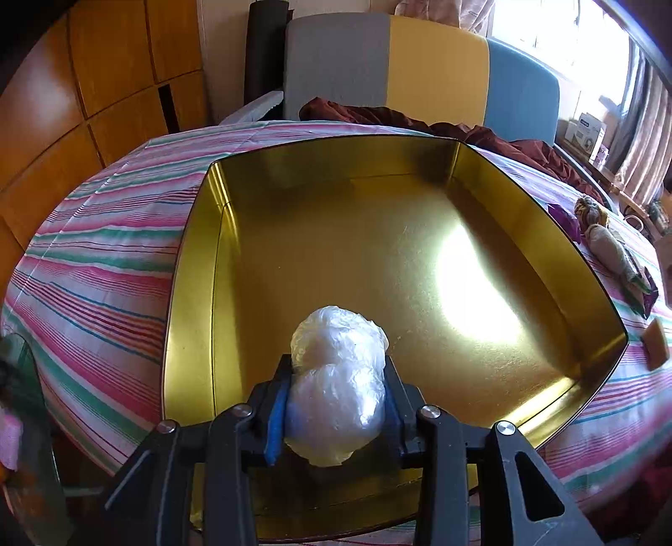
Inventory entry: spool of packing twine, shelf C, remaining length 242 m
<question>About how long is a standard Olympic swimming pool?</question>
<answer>50 metres</answer>
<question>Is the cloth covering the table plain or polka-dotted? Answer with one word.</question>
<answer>Striped</answer>
<question>Depth to the large gold tin box at pixel (198, 261), please. (Unit: metres) Answer in a sentence.</question>
<answer>The camera is 0.148 m from the large gold tin box at pixel (198, 261).</answer>
<question>Say the depth of the spot at (410, 357). (Unit: metres) Answer in a sentence.</question>
<answer>That's 0.143 m.</answer>
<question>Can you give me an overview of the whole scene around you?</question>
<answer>A large gold-coloured tray with angled sides sits on a table covered in a multicoloured striped cloth, and a gripper is holding a whitish plastic bundle in front of it. Behind the table is a chair or sofa back with grey, yellow and blue sections and a dark reddish-brown cloth lying in front of it. Wood panelling is on the left, and a bright window with curtains is on the right.</answer>
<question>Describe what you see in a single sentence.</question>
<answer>Black gripper jaws hold a bundle of crinkled, whitish translucent plastic over a shiny gold tray on a table with a striped cloth.</answer>
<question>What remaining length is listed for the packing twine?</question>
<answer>242 m</answer>
<question>Which lies at the greater depth: the spot at (367, 458) or the spot at (300, 225)? Answer in a sentence.</question>
<answer>The spot at (300, 225) is more distant.</answer>
